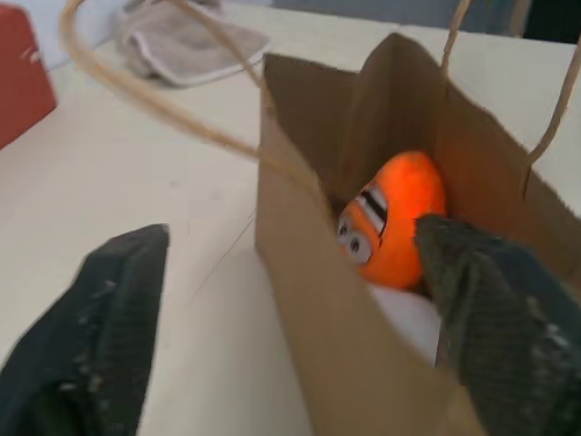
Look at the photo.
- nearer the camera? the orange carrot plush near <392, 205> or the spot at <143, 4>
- The orange carrot plush near <392, 205> is nearer.
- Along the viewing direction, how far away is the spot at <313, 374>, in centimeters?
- Somewhere near 24.0 cm.
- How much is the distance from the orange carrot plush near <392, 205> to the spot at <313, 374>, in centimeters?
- 9.8 cm or so.
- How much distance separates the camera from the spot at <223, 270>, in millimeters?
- About 332 mm from the camera.
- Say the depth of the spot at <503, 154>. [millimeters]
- About 203 mm from the camera.
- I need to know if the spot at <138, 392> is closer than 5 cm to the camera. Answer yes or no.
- No
